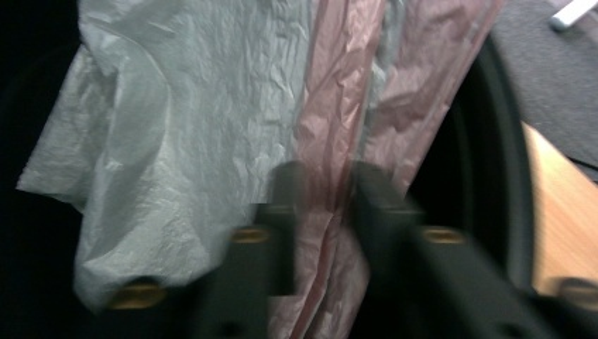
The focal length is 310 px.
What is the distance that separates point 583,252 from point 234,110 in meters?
0.424

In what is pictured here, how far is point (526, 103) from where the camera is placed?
1.113 metres

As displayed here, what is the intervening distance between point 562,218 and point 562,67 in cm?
115.9

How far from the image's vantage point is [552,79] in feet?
3.758

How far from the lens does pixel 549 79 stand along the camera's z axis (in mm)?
1145

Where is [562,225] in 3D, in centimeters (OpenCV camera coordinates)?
(30.9, 6.4, 35.5)

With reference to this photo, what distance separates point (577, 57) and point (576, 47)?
0.045m

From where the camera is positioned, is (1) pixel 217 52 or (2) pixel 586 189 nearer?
(1) pixel 217 52

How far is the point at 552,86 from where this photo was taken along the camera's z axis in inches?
44.75

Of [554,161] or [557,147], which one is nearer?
[554,161]

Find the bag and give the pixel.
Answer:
(332,170)

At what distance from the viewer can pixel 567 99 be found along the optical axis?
112.6cm

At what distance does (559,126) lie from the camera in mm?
1095

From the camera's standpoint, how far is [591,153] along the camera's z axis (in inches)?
42.29

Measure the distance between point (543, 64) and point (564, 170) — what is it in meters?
1.078

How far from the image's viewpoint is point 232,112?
0.157 meters

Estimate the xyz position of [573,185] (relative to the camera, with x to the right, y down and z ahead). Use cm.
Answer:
(33.5, 1.9, 36.9)

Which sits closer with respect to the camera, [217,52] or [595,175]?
[217,52]
